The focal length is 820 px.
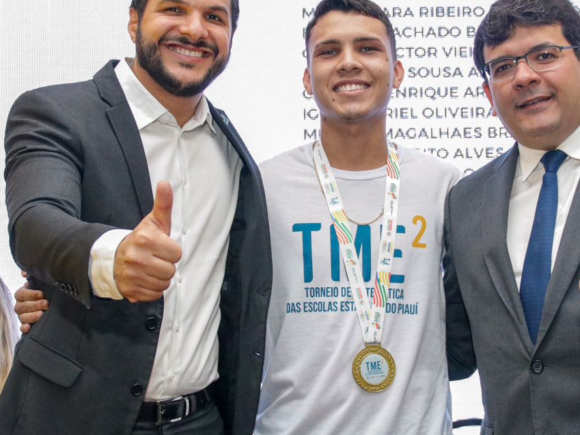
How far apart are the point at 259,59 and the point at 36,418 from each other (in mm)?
1973

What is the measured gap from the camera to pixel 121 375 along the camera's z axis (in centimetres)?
186

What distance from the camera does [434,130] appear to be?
338cm

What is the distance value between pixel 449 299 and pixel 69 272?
1.08 m

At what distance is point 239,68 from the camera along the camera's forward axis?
3.44 meters

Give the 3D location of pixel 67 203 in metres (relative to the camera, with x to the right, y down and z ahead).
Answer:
(-0.45, -0.03, 1.73)

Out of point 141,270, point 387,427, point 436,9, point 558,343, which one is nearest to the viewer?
point 141,270

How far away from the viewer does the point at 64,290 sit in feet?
5.36

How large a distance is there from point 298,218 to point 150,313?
23.1 inches

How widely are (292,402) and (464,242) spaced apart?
0.63 metres

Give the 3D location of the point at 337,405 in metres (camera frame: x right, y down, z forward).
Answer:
(0.13, 0.49, 2.17)

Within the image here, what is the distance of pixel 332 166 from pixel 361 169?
0.09 meters

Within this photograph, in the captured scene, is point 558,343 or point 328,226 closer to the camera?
point 558,343

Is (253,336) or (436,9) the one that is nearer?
(253,336)

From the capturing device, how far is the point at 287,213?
2330 millimetres

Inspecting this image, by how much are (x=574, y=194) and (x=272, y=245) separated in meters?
0.85

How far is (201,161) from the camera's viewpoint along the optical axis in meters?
2.13

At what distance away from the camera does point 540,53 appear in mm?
2061

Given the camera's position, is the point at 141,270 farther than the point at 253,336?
No

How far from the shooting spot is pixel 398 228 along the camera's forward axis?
89.8 inches

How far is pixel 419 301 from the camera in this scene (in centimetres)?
222

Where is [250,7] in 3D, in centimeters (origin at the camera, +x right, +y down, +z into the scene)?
(-16, -88, 345)

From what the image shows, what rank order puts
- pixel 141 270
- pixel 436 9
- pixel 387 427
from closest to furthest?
pixel 141 270
pixel 387 427
pixel 436 9
